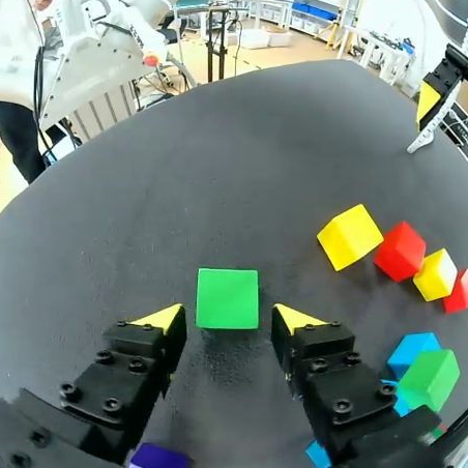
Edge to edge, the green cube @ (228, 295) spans 2.9 centimeters.
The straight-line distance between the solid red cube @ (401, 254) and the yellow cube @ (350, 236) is 4.8 centimeters.
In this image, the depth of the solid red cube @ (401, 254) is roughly 12.1 centimeters.
